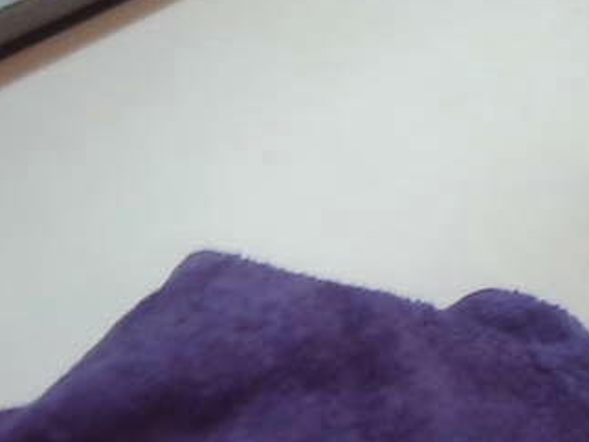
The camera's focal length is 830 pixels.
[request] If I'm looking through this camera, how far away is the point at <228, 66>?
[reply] 13 in, roughly.
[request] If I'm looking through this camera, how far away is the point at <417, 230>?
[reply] 11 in, roughly.
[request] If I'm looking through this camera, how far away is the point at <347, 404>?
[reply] 8 in, roughly.
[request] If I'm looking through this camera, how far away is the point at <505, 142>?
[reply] 13 in, roughly.
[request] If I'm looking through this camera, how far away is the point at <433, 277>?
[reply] 11 in, roughly.
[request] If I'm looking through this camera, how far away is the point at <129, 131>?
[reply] 12 in, roughly.
